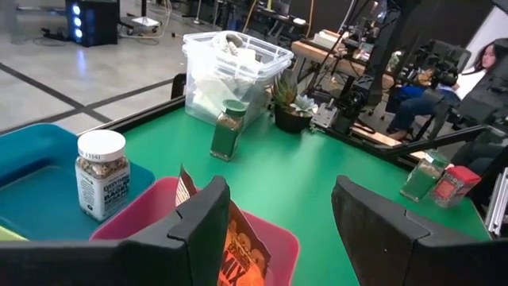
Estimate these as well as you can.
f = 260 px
The left-right offset of the reddish-brown packet @ x=239, y=241 with respect to the end effector is 3 centimetres left.
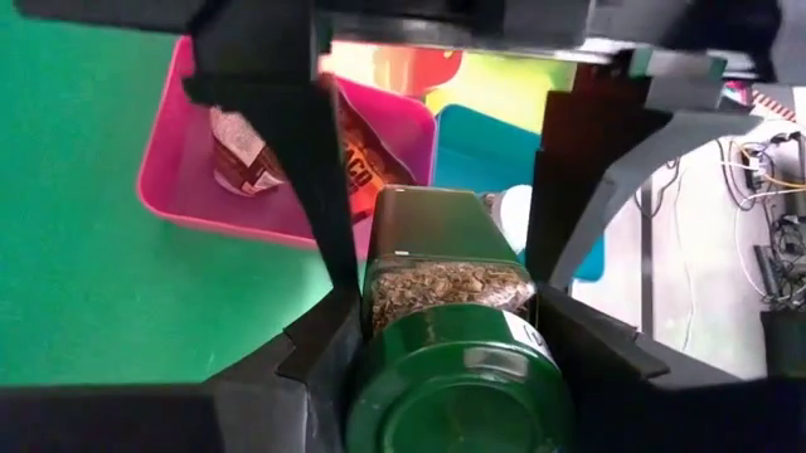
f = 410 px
The left-right offset of the teal tray @ x=479, y=140 with respect to the end effector is 5 centimetres right.
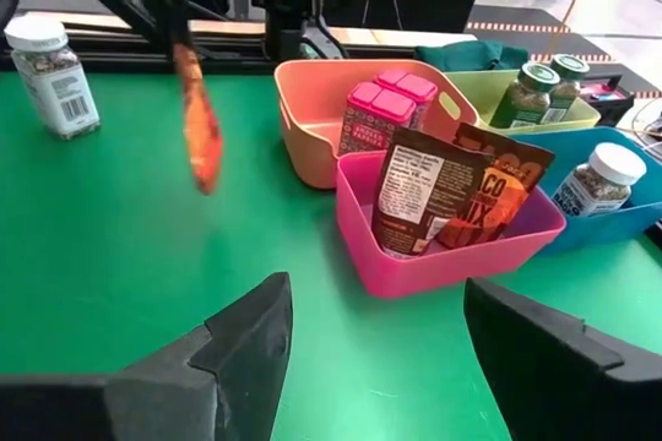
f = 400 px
The left-right offset of the white-capped jar @ x=597, y=178 with respect to the end effector is 22 centimetres right.
